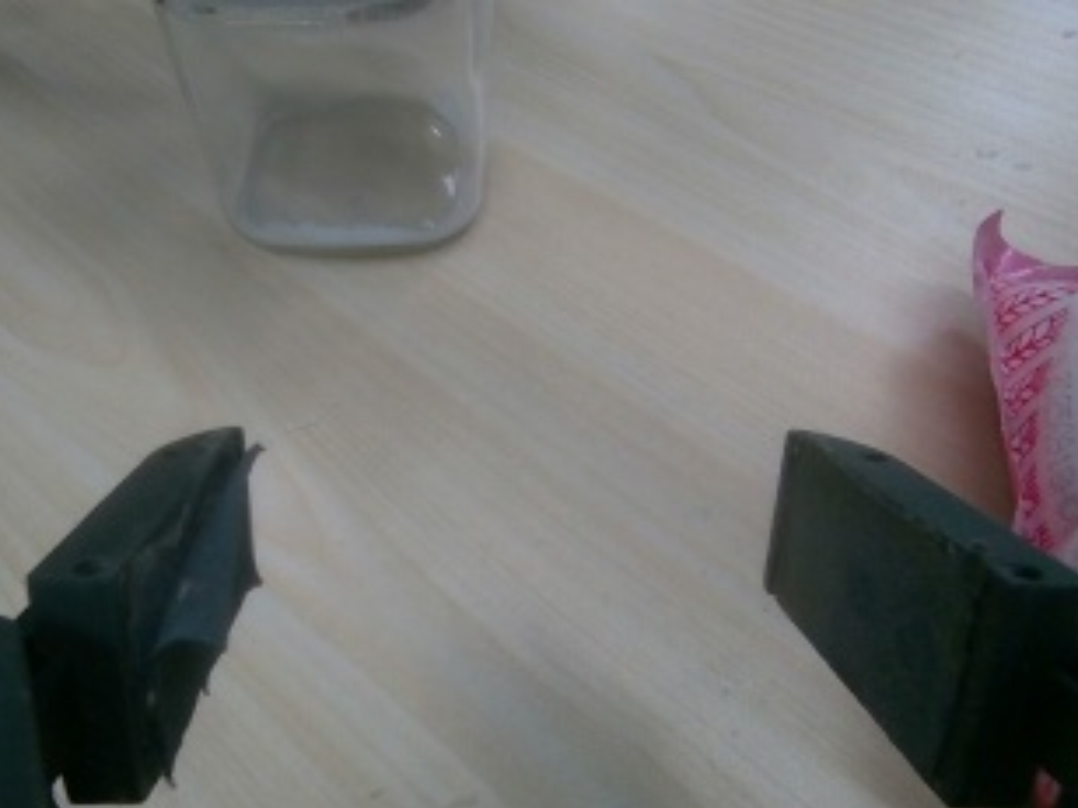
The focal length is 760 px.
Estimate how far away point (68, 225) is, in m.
0.22
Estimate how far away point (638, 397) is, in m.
0.18
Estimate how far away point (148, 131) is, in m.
0.24
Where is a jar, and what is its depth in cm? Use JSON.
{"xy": [330, 82], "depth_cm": 25.6}
